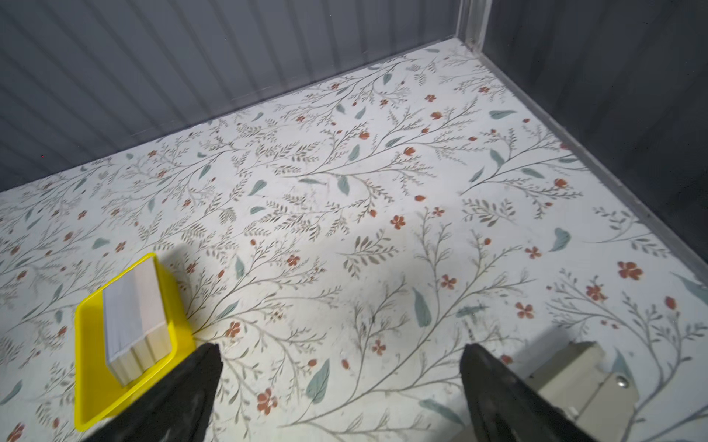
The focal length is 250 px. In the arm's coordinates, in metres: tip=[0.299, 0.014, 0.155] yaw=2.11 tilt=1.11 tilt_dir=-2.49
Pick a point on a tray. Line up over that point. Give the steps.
Tray: pixel (88, 382)
Where the gripper would land: (380, 388)
Error right in the picture ≈ -0.271 m
Error up in the picture ≈ 0.003 m
Picture right, in the arm's axes = (cos(yaw), sin(yaw)) = (cos(2.11), sin(2.11)) = (-0.513, 0.858)
Picture up, in the arm's axes = (-sin(yaw), cos(yaw)) = (-0.858, -0.513)
Move = error right * picture right + error up * picture up = -0.271 * (-0.513, 0.858) + 0.003 * (-0.858, -0.513) = (0.136, -0.234) m
New position = tip + move = (0.299, 0.014) + (0.136, -0.234) = (0.435, -0.220) m
Length of the move = sqrt(0.136^2 + (-0.234)^2) = 0.271 m
Already lined up (within 0.02 m)? 0.271 >= 0.02, so no
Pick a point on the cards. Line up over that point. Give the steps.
Cards: pixel (133, 314)
Where the gripper would land: (380, 388)
Error right in the picture ≈ -0.230 m
Error up in the picture ≈ 0.055 m
Picture right, in the arm's axes = (cos(yaw), sin(yaw)) = (cos(2.11), sin(2.11)) = (-0.513, 0.858)
Picture up, in the arm's axes = (-sin(yaw), cos(yaw)) = (-0.858, -0.513)
Move = error right * picture right + error up * picture up = -0.230 * (-0.513, 0.858) + 0.055 * (-0.858, -0.513) = (0.071, -0.226) m
New position = tip + move = (0.299, 0.014) + (0.071, -0.226) = (0.370, -0.212) m
Length of the move = sqrt(0.071^2 + (-0.226)^2) = 0.237 m
Already lined up (within 0.02 m)? 0.237 >= 0.02, so no
